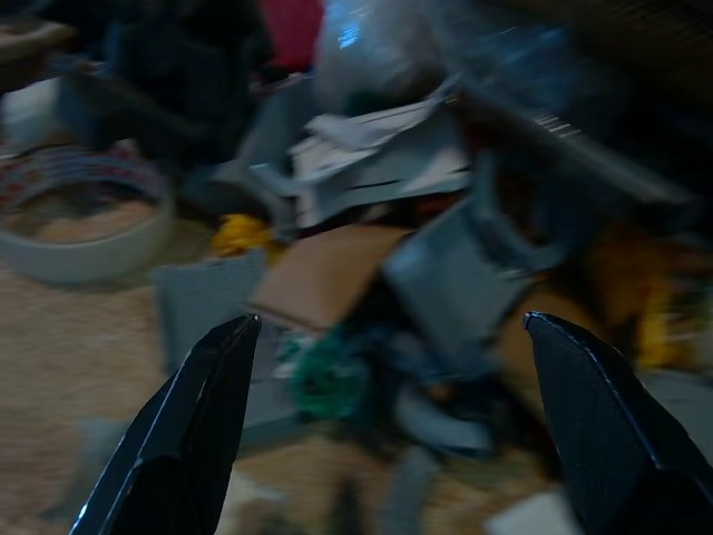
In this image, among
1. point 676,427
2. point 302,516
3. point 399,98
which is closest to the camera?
point 676,427

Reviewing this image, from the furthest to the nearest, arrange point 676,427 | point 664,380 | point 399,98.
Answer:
point 399,98
point 664,380
point 676,427

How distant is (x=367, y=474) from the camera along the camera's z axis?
0.14 metres

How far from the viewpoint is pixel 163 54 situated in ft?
0.68

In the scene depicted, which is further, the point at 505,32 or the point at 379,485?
the point at 505,32

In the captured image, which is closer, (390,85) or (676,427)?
(676,427)

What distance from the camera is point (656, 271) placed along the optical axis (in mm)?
197

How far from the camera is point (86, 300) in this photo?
0.19 meters

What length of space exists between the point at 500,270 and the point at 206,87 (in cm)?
16.0

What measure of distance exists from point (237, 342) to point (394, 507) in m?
0.08

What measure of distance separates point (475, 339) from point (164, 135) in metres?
0.17

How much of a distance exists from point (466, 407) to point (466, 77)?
14.9 cm

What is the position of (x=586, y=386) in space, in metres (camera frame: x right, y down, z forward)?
(0.043, 0.023, 0.082)

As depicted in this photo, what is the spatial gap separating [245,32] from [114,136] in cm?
8.2

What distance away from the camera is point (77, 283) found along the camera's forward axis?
0.20 metres

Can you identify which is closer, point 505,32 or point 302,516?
point 302,516

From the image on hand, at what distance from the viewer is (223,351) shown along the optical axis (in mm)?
83

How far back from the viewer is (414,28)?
225mm

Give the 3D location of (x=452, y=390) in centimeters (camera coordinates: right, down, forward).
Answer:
(3.6, 4.7, 16.1)

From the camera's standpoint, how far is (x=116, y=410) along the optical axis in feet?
0.50

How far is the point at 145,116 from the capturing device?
0.20 m

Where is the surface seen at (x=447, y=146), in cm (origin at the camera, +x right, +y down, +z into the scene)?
(4.2, -5.2, 20.4)

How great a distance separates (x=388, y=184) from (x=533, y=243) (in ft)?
0.23
